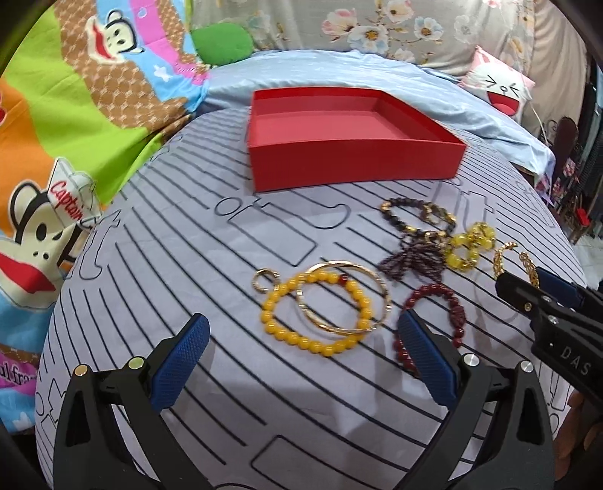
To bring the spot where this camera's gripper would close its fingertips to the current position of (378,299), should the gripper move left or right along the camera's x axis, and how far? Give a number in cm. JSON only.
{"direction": "right", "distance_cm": 5.2}

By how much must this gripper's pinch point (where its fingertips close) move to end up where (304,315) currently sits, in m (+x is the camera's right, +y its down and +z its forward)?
(0.002, 0.010, 0.011)

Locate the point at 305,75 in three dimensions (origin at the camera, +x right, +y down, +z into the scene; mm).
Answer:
(9, -429, 474)

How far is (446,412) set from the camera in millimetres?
93

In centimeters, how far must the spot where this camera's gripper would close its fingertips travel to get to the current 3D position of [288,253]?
5.1

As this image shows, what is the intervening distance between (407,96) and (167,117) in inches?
20.84

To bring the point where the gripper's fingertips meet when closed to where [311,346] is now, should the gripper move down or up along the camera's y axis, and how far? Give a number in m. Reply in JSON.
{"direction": "down", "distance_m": 0.024}

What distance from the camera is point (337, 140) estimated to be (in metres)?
0.186

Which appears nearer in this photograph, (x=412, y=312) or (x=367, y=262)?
(x=412, y=312)

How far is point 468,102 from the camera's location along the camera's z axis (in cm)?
52.1

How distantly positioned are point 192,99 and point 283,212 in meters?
0.429

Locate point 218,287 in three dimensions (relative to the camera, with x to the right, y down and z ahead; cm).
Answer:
(-5.8, 3.0, 15.3)

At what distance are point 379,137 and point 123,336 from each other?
1.241 feet

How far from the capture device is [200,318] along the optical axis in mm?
108

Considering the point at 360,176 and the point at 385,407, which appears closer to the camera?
the point at 385,407

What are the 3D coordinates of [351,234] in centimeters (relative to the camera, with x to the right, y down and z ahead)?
(4.0, -0.8, 18.2)

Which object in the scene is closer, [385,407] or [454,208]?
[385,407]

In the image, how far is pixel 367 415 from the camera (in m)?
0.099

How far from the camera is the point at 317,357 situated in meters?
0.124

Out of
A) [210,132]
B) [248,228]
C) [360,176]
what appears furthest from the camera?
[210,132]

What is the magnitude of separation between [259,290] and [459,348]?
145 mm

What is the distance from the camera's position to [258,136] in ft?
0.977

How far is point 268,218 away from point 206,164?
13.3 centimetres

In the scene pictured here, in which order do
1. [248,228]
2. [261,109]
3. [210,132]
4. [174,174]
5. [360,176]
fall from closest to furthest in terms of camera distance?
[248,228] → [360,176] → [174,174] → [210,132] → [261,109]

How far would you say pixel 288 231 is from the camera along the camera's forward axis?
0.607ft

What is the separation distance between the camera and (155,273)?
0.158m

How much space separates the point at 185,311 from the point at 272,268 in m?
0.070
